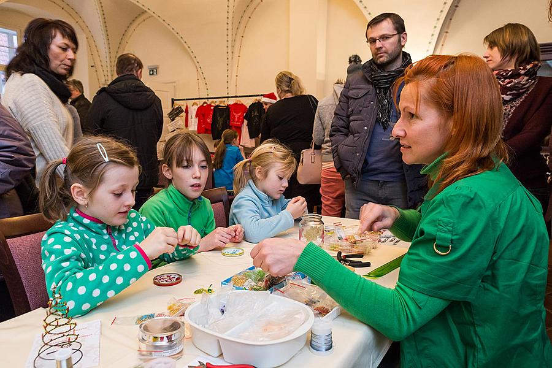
the small metal tin near (161, 338) breadth = 8.9 centimetres.
the clear plastic bag near (253, 316) observed depth = 98.3 centimetres.
depth order the jar lid near (162, 330) vs the patterned scarf near (385, 87) - farther = The patterned scarf.
the jar lid near (162, 330) long side = 8.3 centimetres.
